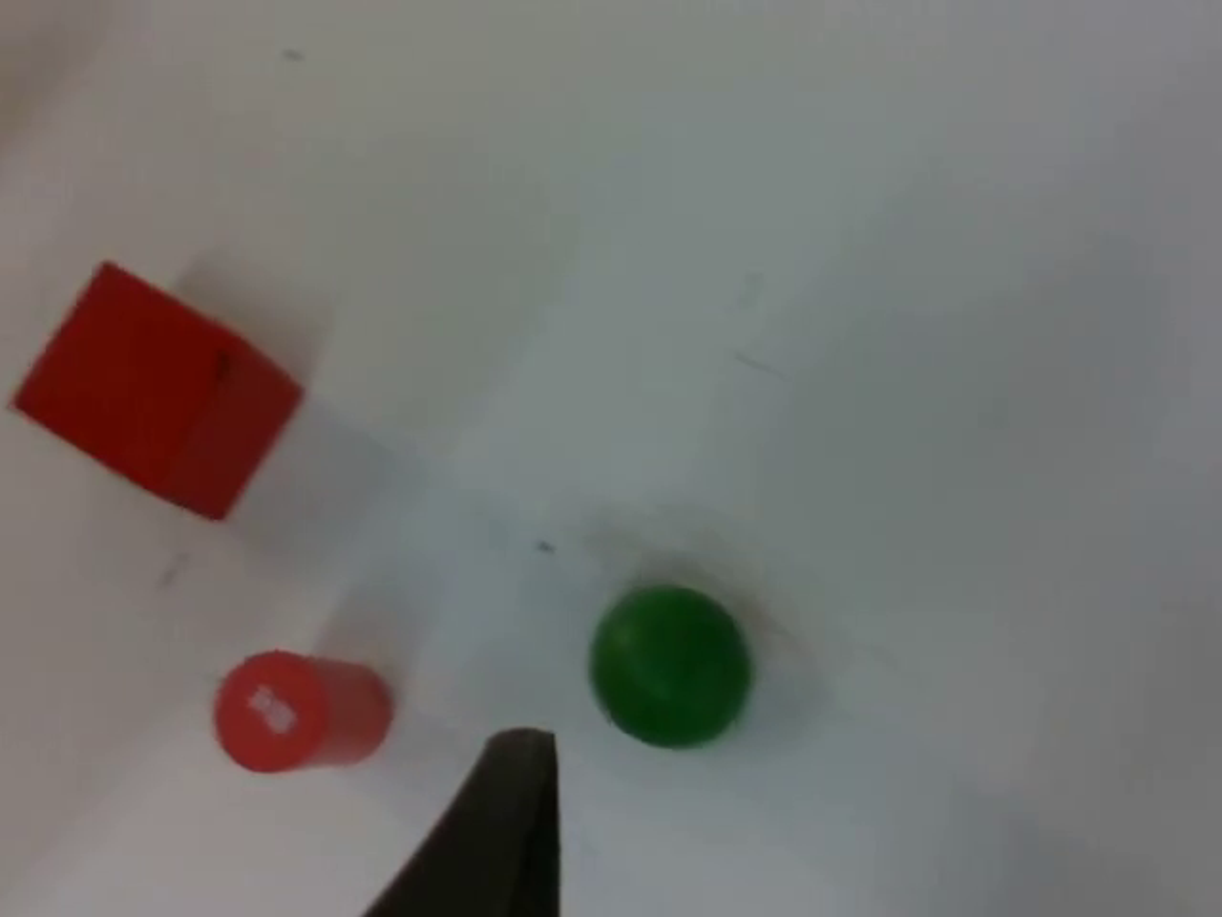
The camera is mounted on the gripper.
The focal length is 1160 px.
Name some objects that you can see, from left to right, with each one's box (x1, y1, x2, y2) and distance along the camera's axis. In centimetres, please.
red cube: [13, 264, 302, 520]; 31.6 cm
red cylinder: [214, 650, 393, 774]; 28.4 cm
green ball: [590, 585, 752, 749]; 30.3 cm

